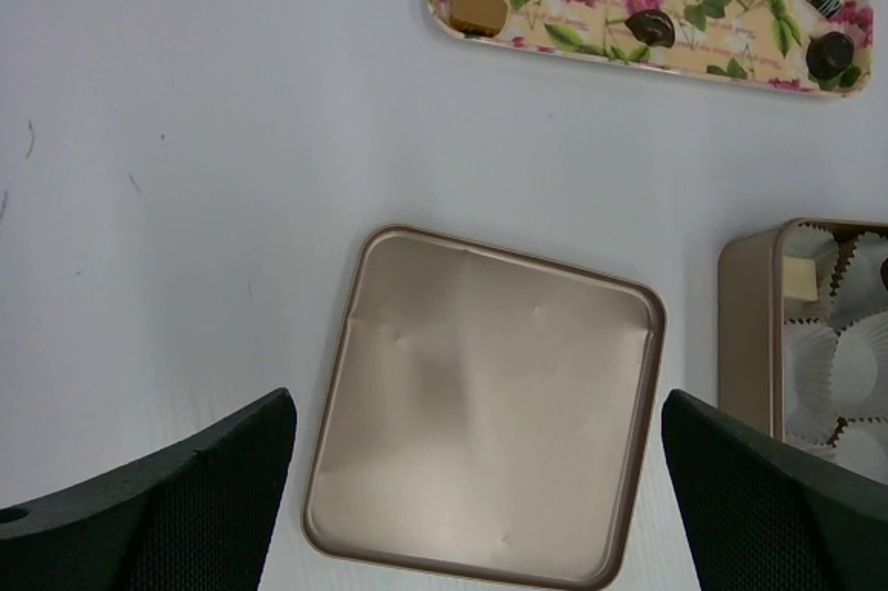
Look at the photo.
If the gripper slid straight sideways into the chocolate near 651,25, which side of the chocolate near 651,25, as the camera sees it, would not take the hit, right or left?
A. right B. left
A. right

Panning which way, right or left, would be a mistake if you want the floral tray near 743,32 centred in the shot?
A. right B. left
B. left

